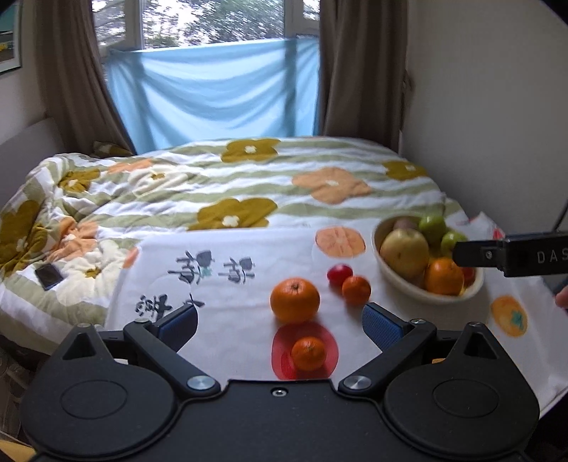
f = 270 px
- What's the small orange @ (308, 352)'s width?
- Approximately 0.037 m
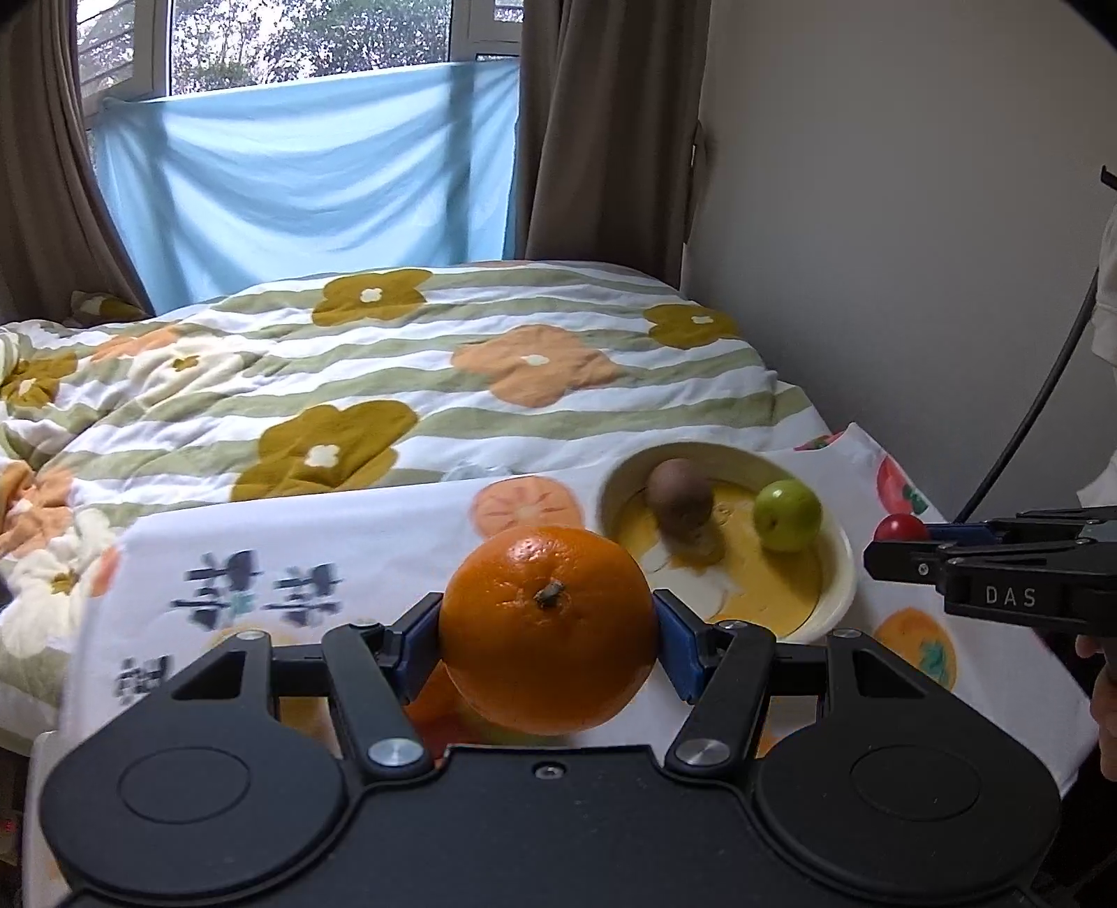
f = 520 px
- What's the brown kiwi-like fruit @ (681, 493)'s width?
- Approximately 0.045 m
